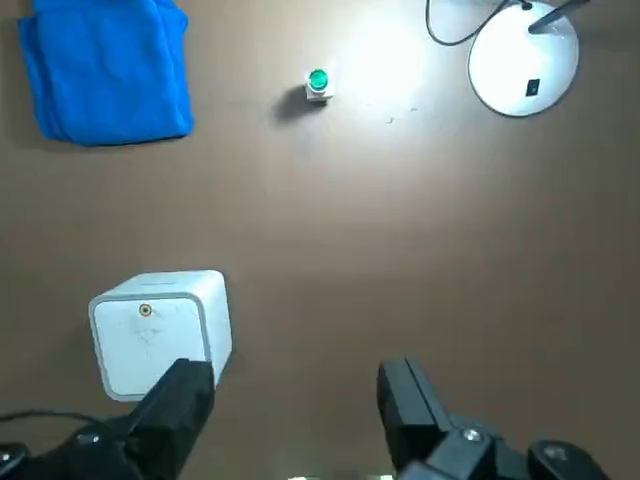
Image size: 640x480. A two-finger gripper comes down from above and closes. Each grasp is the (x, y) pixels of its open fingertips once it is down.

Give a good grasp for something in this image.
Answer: [[319, 65], [320, 105]]

